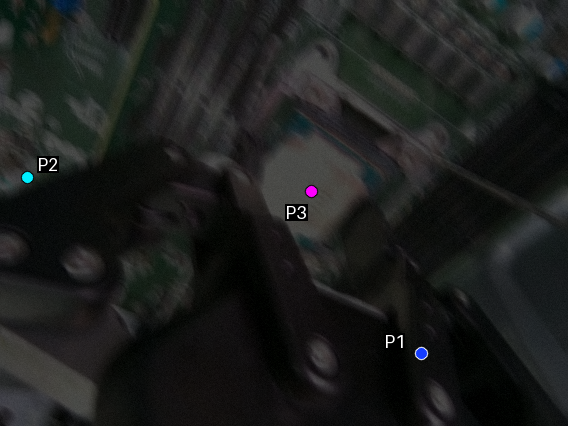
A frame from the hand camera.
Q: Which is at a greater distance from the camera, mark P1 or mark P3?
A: mark P3
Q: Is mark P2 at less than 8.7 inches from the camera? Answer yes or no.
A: yes
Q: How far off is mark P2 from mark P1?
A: 7.4 inches
